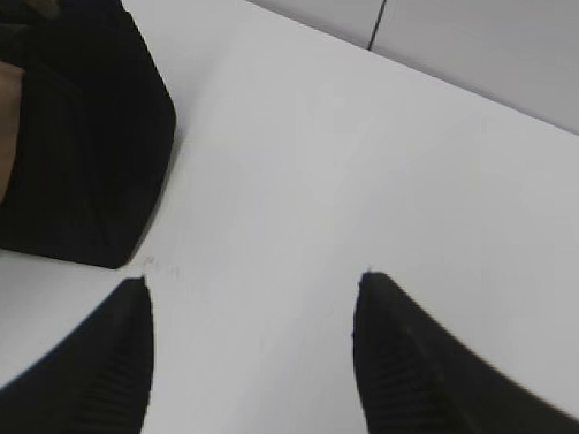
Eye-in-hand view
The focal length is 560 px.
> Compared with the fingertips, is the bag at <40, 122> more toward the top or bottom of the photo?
top
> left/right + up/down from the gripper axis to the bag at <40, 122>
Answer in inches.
left: 5.3 inches, down: 1.1 inches
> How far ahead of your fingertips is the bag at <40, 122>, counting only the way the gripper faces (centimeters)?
25.6 centimeters
